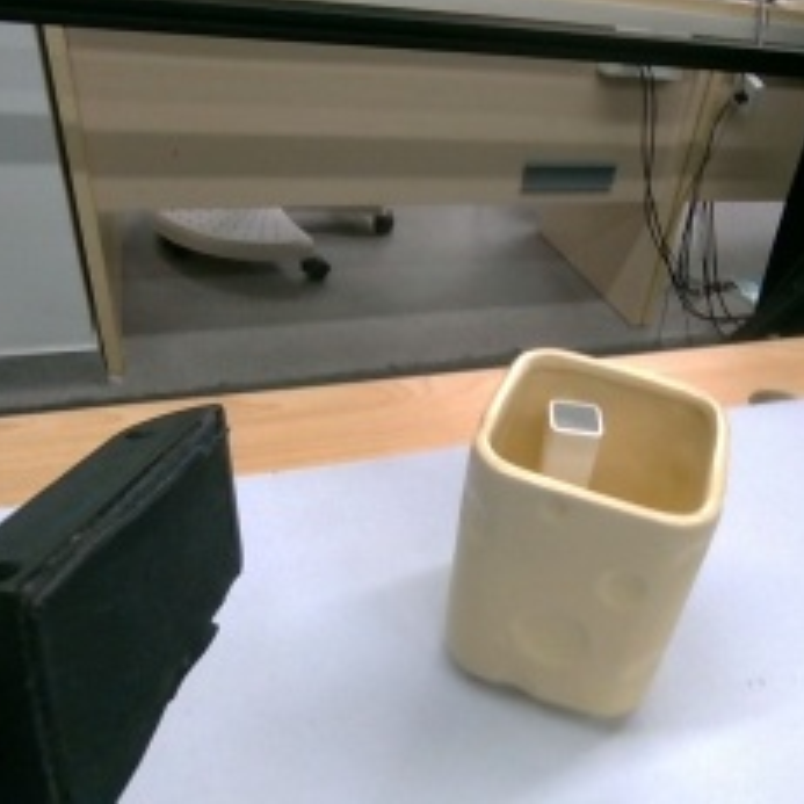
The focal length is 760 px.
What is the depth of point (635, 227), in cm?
180.5
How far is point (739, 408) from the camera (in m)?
0.481
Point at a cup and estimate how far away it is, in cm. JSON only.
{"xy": [586, 534], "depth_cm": 23.3}
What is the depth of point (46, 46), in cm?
108.8
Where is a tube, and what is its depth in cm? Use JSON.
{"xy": [569, 440], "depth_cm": 28.3}
